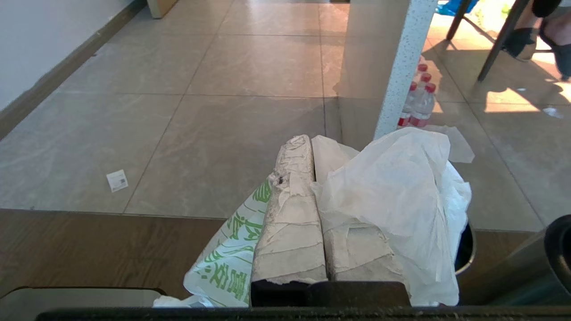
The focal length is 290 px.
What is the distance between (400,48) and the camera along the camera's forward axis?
471mm

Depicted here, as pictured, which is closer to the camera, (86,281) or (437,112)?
(86,281)

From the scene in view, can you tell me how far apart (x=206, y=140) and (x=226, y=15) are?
1.197 m

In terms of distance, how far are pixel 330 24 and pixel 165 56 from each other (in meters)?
0.985

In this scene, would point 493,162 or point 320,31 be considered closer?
point 493,162

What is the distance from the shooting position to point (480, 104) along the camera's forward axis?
1249 mm

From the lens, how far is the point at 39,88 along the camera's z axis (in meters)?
1.227

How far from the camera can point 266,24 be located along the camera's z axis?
1.773 m

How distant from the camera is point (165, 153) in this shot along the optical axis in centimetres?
101.8

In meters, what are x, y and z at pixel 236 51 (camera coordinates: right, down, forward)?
(-0.267, -0.576, 1.535)

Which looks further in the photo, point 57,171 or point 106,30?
point 106,30

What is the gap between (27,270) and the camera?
736mm

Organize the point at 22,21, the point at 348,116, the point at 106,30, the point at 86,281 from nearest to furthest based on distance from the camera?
1. the point at 86,281
2. the point at 348,116
3. the point at 22,21
4. the point at 106,30

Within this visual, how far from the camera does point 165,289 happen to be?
2.322ft

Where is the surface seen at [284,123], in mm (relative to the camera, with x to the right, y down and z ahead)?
(-8, -143, 1125)

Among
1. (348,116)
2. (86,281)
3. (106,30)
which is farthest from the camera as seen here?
(106,30)

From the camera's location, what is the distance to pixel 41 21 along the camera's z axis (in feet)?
4.070

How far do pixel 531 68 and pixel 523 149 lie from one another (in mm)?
684

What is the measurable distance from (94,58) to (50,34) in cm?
22.8

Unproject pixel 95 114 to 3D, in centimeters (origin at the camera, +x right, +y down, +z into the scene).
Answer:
(-77.8, -18.5, 117.2)

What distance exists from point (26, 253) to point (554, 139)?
1.800 m

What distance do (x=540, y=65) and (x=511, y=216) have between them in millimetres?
1104

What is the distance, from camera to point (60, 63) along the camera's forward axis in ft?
4.376
